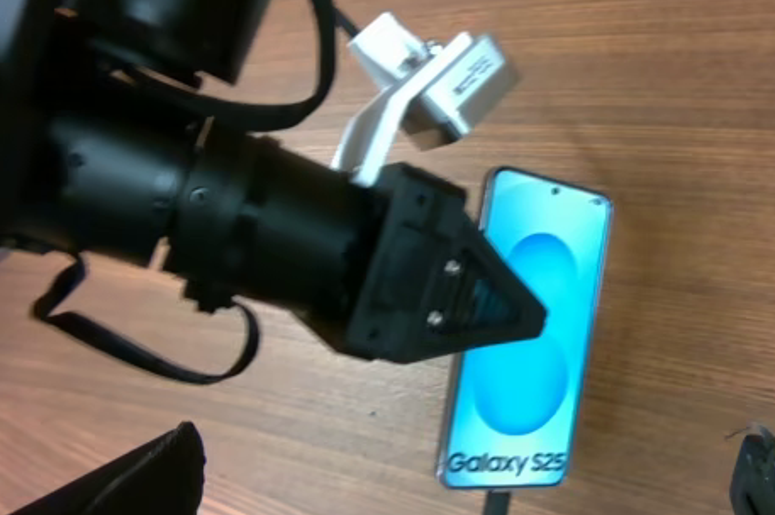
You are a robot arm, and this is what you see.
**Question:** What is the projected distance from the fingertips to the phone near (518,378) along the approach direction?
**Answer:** 5.5in.

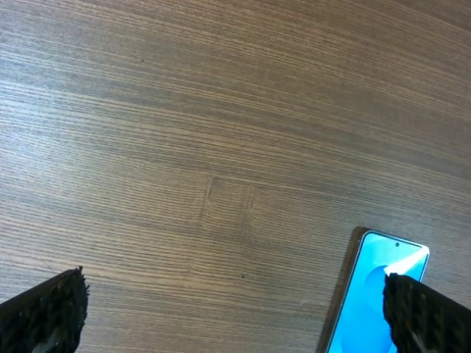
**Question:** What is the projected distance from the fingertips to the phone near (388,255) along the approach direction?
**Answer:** 6.2in.

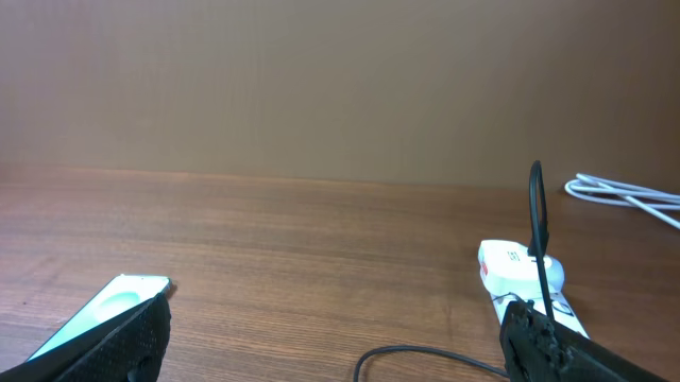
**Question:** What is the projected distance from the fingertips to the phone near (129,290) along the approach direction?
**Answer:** 8.5in.

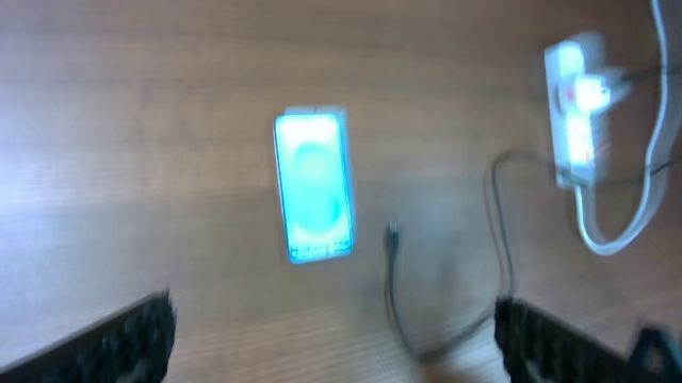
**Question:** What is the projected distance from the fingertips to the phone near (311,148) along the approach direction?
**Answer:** 10.7in.

